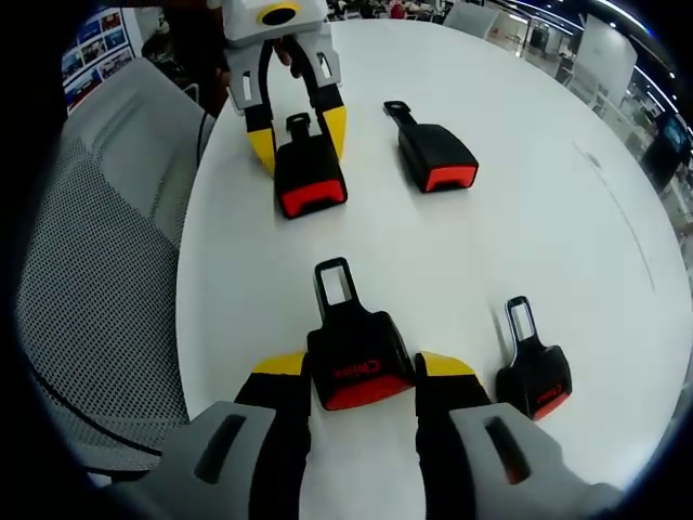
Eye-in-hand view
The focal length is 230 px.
Prompt: Could you estimate how far the spot at [362, 159] is from the camera?
Response: approx. 0.199 m

Prompt: Looking at this photo, what's the depth of the spot at [265, 221]?
Response: approx. 0.173 m

Prompt: Compute the norm of the vector from the spot at [274, 86] to the spot at [492, 126].
Response: approx. 0.369 m

